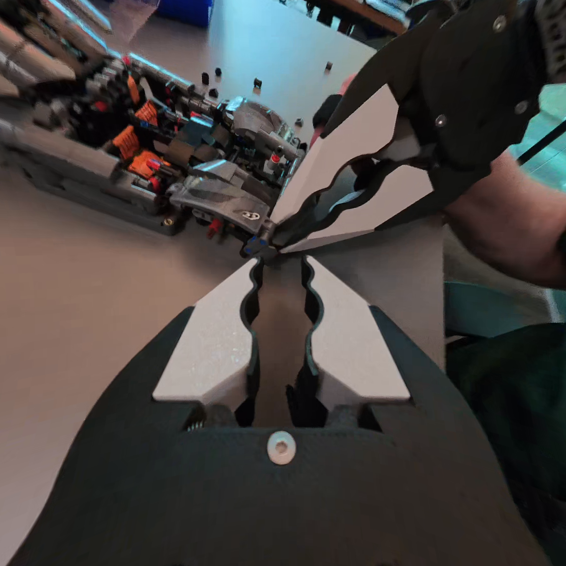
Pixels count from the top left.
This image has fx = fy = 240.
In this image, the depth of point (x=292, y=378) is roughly 15.6 cm.
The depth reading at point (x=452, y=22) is 11.1 cm.
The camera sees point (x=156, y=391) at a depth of 6.4 cm.
